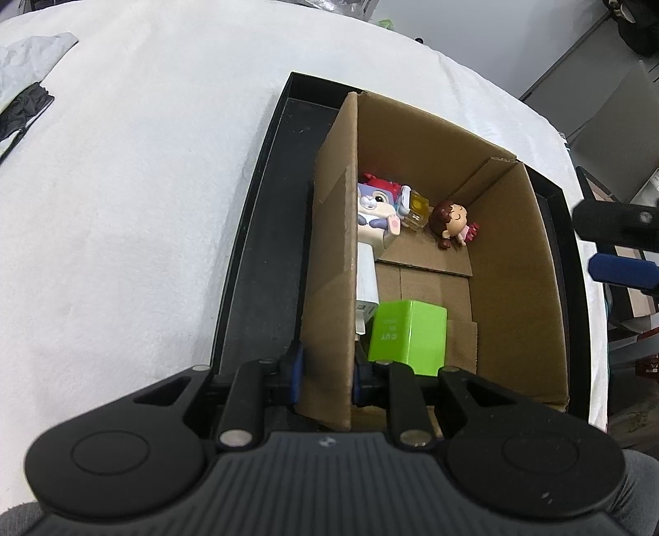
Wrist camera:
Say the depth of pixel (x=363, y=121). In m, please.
0.195 m

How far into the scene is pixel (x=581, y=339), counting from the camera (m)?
0.295 m

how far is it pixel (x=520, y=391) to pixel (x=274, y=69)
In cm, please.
40.9 cm

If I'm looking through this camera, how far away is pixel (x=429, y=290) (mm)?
250 mm

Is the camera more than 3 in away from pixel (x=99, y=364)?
Yes

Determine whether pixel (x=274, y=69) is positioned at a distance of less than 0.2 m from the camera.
No

